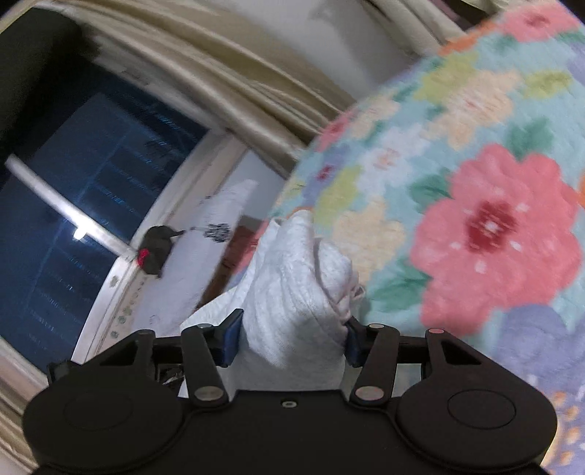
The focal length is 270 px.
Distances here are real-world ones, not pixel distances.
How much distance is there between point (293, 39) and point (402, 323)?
138.4 centimetres

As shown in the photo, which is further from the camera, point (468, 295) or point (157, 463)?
point (468, 295)

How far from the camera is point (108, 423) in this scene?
1.56 inches

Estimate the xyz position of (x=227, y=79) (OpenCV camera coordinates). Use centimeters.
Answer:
(-21.5, -63.4, 83.4)

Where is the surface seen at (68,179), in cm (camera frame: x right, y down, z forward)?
(-104.4, -35.7, 96.3)

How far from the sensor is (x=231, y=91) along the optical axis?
2.770ft

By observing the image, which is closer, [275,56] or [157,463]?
[157,463]

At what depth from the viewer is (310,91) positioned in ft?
3.073

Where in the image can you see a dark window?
(73, 205)

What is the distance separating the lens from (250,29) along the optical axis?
94.5 centimetres

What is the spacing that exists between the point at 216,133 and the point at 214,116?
82mm

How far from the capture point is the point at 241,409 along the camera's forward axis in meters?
0.053

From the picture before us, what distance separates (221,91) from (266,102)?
6.64 inches

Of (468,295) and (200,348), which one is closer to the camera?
(200,348)

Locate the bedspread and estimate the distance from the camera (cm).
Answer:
(475, 183), 18.6 cm

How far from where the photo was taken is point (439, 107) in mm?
290

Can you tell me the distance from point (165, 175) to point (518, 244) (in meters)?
1.353

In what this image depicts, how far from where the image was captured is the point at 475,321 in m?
0.136

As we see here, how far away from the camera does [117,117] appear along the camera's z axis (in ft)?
3.578
